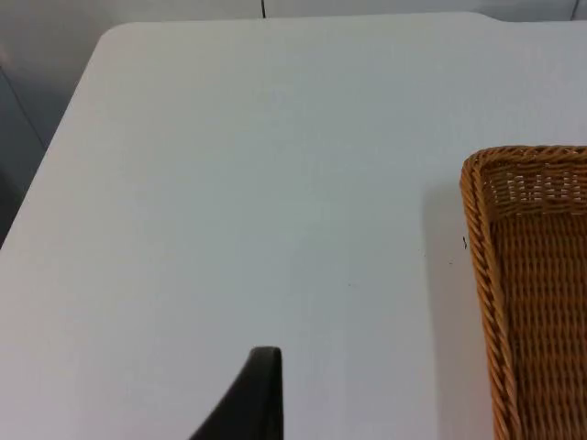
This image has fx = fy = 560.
### Is the point at x=123, y=351 further back in the scene than the point at x=249, y=173? Answer in JSON.
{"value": false}

### the depth at the point at x=46, y=346, in mm? A rough figure will do. Answer in JSON.
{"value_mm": 452}

### Of the point at x=368, y=104 and the point at x=210, y=365, which lies nearer to the camera? Answer in JSON.
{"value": "point at x=210, y=365"}

### distance from camera to the point at x=281, y=29, in mm? A rough figure will do. Answer in JSON.
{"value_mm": 728}

